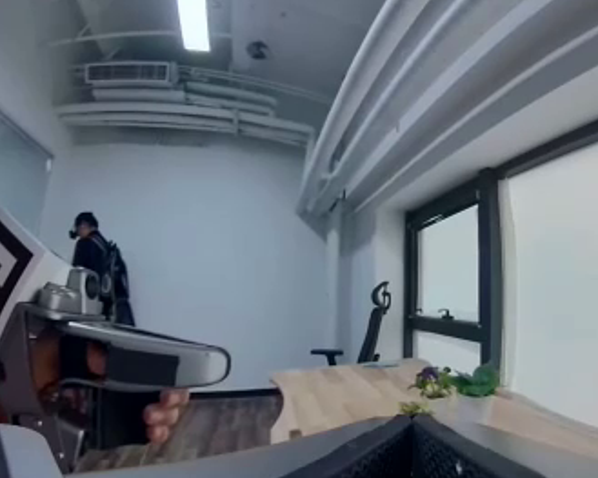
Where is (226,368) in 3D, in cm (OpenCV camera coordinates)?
(-5.4, 8.5, 18.4)

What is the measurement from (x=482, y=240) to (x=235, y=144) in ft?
9.596

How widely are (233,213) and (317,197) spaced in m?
0.984

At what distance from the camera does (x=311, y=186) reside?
2535 mm

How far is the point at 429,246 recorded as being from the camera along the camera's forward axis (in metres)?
1.896

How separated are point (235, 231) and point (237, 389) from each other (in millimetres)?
1668

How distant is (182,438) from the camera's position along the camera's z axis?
1911mm

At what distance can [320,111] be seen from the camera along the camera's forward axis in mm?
3132

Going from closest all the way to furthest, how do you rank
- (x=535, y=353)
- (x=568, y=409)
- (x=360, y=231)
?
(x=568, y=409) → (x=535, y=353) → (x=360, y=231)

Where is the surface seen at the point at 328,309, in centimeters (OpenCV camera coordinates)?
(26.8, 70.6, 272.9)

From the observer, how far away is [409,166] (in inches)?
65.25

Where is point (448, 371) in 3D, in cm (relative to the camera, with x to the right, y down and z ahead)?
(39.3, 37.2, 62.3)

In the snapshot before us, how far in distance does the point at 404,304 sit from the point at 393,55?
68.08 inches

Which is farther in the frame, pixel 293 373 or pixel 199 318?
pixel 199 318

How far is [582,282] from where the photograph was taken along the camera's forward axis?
0.664 m

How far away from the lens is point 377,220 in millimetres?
2166

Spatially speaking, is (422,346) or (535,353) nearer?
(535,353)

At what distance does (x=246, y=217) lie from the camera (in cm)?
319.5

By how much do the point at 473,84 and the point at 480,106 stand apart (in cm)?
10.5

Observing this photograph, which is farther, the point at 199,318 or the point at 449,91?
the point at 199,318

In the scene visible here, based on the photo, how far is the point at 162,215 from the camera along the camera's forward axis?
3.121 metres

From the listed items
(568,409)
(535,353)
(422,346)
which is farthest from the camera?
(422,346)

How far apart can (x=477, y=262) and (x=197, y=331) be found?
2735 millimetres
